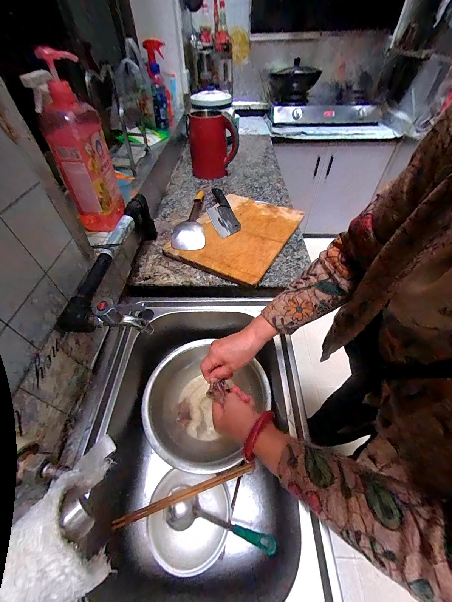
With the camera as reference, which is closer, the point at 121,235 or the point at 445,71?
the point at 121,235

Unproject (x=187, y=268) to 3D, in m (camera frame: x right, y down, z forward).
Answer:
(-0.103, -0.088, 0.621)

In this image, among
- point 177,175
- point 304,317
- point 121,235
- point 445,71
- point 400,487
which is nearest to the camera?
point 400,487

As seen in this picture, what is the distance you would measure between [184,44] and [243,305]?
1467 mm

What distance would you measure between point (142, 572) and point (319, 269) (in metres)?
0.547

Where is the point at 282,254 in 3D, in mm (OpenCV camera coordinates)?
(160, -132, 653)

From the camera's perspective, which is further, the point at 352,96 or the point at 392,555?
the point at 352,96

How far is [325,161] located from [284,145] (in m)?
0.315

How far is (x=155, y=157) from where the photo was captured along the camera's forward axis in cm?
84.2

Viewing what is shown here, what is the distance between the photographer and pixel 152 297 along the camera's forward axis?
56.1 cm

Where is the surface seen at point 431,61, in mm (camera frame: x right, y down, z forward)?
(1007, -1178, 1138)

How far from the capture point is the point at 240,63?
155.2 centimetres

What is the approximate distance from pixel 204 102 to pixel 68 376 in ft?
4.298

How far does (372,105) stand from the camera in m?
1.421

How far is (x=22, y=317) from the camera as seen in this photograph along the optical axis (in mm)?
302

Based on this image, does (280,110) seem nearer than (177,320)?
No

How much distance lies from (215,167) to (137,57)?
0.501 m

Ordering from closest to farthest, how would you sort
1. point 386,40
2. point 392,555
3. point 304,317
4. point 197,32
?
point 392,555 < point 304,317 < point 197,32 < point 386,40

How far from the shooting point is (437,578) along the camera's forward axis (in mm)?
186

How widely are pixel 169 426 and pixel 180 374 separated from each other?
0.120 meters

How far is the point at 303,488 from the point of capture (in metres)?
0.267

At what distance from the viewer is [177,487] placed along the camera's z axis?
437 mm

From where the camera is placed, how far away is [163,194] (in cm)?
86.4
